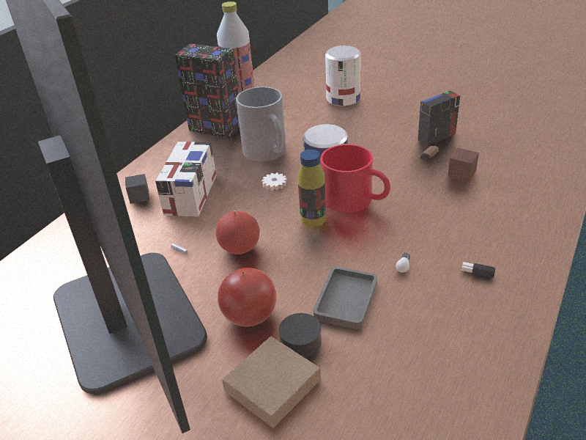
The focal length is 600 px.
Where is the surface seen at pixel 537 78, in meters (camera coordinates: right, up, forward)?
(0.548, 0.318, 1.348)

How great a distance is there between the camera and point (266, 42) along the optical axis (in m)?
2.037

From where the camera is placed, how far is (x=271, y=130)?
3.629 feet

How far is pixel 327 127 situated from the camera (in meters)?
1.158

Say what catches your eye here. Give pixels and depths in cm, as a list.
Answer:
- plug (479, 269): 85.6 cm
- bottle (311, 189): 93.1 cm
- mug (350, 183): 96.4 cm
- gear (274, 181): 107.2 cm

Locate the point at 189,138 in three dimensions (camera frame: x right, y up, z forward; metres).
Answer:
(-0.212, 0.167, 1.230)

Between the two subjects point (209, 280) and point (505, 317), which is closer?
point (505, 317)

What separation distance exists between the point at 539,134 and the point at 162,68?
38.10 inches

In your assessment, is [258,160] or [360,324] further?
[258,160]

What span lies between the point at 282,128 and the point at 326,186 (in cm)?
19.5

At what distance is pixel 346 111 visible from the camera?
1281mm

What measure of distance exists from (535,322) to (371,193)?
0.334m

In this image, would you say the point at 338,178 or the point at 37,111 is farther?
the point at 37,111

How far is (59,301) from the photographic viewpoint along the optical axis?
2.822ft

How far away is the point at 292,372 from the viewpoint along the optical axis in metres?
0.720

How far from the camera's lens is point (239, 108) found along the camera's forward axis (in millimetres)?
1097

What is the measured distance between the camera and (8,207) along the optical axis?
4.211 feet

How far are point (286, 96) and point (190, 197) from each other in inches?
18.12
